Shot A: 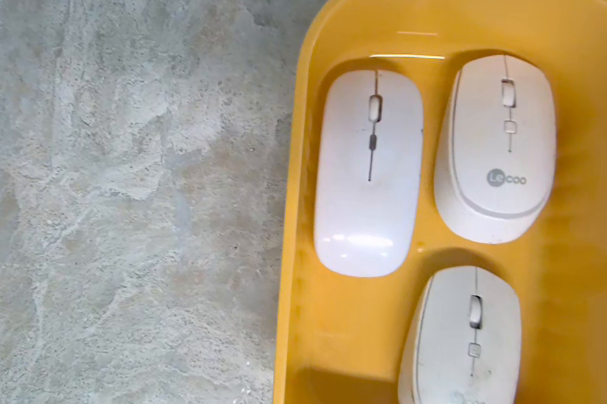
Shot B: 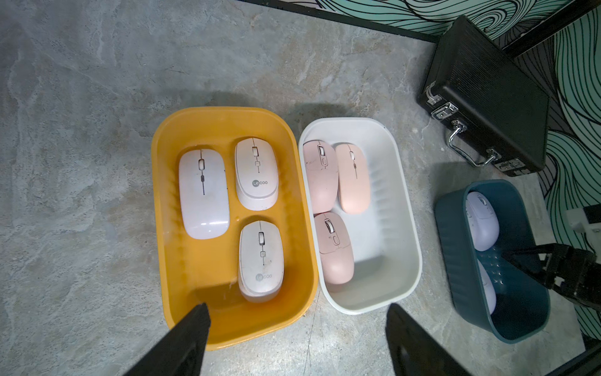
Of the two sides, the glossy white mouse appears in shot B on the left.
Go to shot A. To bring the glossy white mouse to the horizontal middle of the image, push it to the left.
